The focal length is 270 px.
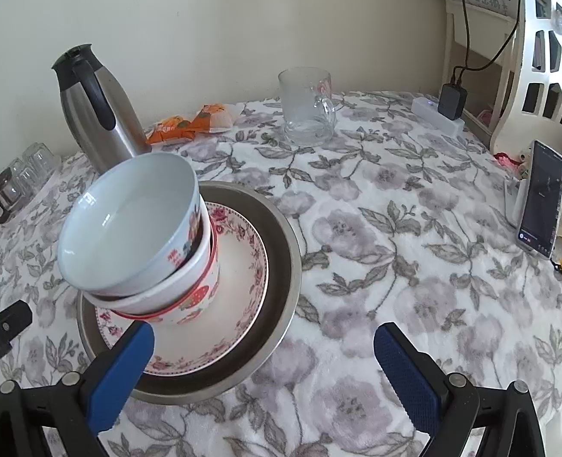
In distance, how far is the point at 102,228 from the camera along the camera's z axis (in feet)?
0.566

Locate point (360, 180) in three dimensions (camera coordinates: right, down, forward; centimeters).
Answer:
(11.1, -6.7, 35.0)

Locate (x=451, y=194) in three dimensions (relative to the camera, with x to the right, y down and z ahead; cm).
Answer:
(24.4, -5.1, 32.0)

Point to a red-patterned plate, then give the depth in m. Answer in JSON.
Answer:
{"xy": [239, 286], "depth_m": 0.237}

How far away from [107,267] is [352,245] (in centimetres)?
24.1

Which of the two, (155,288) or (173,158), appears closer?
(155,288)

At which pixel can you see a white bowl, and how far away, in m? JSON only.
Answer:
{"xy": [127, 225], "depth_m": 0.174}

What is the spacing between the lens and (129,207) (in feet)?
0.603

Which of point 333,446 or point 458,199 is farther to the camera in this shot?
point 458,199

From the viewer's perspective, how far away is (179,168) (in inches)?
6.71

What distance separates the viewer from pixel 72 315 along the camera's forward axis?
258 millimetres

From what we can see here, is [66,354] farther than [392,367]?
Yes

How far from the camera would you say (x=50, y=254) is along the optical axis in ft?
1.081

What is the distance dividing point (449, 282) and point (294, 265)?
179 mm

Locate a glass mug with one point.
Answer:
[305, 107]

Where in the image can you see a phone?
[542, 200]

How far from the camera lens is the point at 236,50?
484 mm

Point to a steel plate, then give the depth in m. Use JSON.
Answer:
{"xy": [282, 281], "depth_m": 0.211}

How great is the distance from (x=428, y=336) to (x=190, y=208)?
0.237 m

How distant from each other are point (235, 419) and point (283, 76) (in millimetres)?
437

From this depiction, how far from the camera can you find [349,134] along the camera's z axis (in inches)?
16.39

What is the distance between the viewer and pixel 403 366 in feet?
0.258
